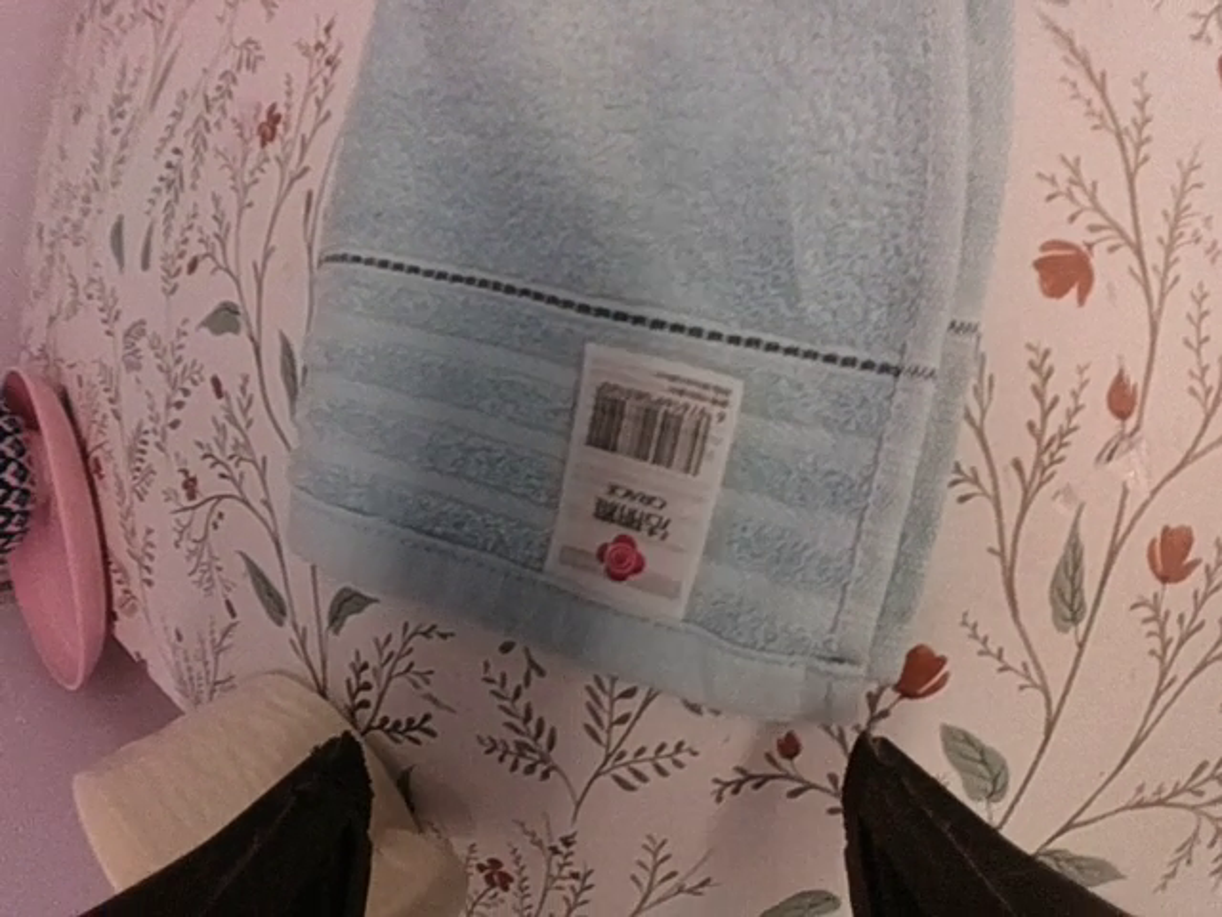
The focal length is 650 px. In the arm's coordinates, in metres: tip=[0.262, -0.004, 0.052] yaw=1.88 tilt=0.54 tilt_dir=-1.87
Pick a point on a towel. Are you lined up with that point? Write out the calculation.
Towel: at (652, 272)
Going straight down, the gripper lands at: (702, 663)
Gap right in the picture ≈ -0.013 m
Gap up in the picture ≈ 0.082 m
Picture right, in the arm's axes = (cos(yaw), sin(yaw)) = (cos(1.88), sin(1.88)) = (-0.304, 0.953)
Picture up, in the arm's axes = (-sin(yaw), cos(yaw)) = (-0.953, -0.304)
Move = gap right * picture right + gap up * picture up = -0.013 * (-0.304, 0.953) + 0.082 * (-0.953, -0.304) = (-0.074, -0.037) m
New position = tip + move = (0.262, -0.004) + (-0.074, -0.037) = (0.188, -0.041) m
Length of the move = sqrt((-0.074)^2 + (-0.037)^2) = 0.083 m
Lined up (within 0.02 m)? 0.083 >= 0.02, so no
